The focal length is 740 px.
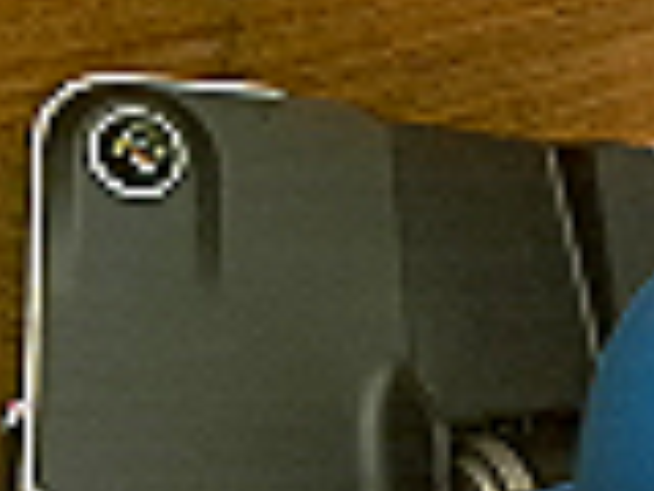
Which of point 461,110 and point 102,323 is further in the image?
point 461,110

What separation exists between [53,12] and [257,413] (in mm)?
532

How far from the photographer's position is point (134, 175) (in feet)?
1.592

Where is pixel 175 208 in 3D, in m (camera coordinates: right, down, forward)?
(-0.092, -0.022, 0.491)

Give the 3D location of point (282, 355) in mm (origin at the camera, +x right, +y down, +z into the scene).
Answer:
(-27, 70, 478)

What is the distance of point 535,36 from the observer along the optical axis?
94.2 centimetres

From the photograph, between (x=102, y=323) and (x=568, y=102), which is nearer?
(x=102, y=323)

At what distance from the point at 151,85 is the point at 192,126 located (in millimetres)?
34

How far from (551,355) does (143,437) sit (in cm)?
31.1

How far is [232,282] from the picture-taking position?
488mm

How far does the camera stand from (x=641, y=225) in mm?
611

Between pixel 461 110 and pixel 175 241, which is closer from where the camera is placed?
pixel 175 241

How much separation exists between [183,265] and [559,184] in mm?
343

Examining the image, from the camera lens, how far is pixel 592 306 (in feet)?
1.960

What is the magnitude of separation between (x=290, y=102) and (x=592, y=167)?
0.268 meters

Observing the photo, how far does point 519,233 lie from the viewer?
2.012 ft

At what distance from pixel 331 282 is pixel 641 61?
670mm

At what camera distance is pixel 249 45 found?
85.2 cm

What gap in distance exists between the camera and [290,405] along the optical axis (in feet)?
1.534

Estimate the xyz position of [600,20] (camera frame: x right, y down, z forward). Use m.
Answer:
(0.363, -0.301, 0.959)

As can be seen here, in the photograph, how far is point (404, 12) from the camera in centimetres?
89.3
